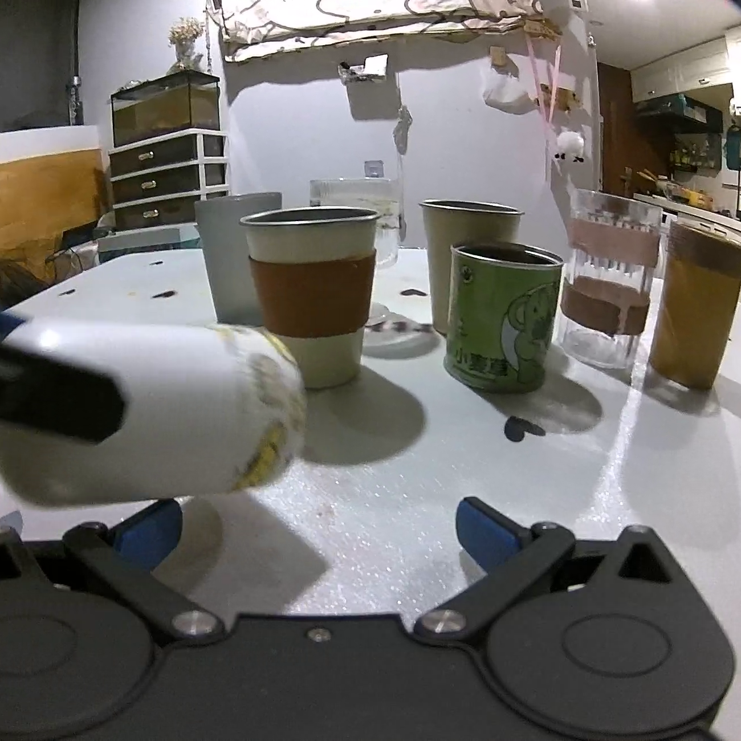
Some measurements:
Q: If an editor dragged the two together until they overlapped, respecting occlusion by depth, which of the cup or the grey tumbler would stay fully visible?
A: the cup
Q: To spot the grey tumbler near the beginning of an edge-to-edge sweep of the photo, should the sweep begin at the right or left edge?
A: left
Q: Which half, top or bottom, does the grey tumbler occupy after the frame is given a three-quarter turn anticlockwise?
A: top
